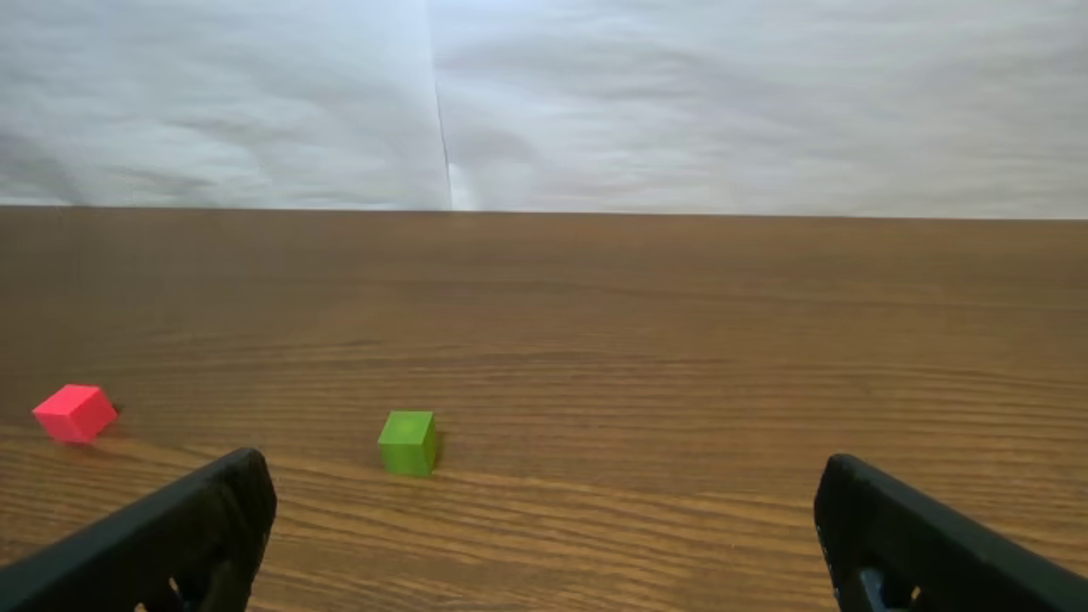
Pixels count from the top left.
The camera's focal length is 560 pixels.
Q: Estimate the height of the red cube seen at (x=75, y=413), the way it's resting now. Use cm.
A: It's 2.6 cm tall.
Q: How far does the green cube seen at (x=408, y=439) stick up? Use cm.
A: It's 2.5 cm tall.
